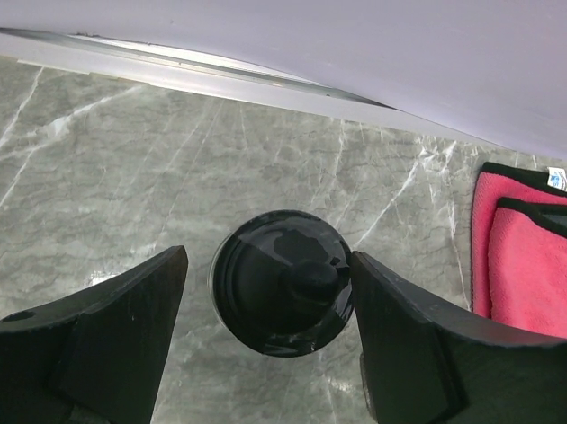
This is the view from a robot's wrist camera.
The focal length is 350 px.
<question>depth from camera for the surface at (x=134, y=316)
Reply in plain English.</question>
<answer>98 millimetres, roughly.</answer>
<question>depth check: the surface at (x=208, y=327) vs the surface at (x=289, y=135), which is farther
Reply in plain English.</question>
<answer>It would be the surface at (x=289, y=135).</answer>
<question>Find the depth of the surface at (x=228, y=155). Reply in plain English.</question>
<answer>It's about 264 millimetres away.</answer>
<question>Checking: how far is the surface at (x=239, y=220) from my camera right now? Reply in plain English.</question>
<answer>Maybe 256 millimetres.</answer>
<question>Which of these is closer to the viewer: the surface at (x=281, y=119) or the surface at (x=90, y=224)? Reply in plain English.</question>
<answer>Pretty sure it's the surface at (x=90, y=224).</answer>
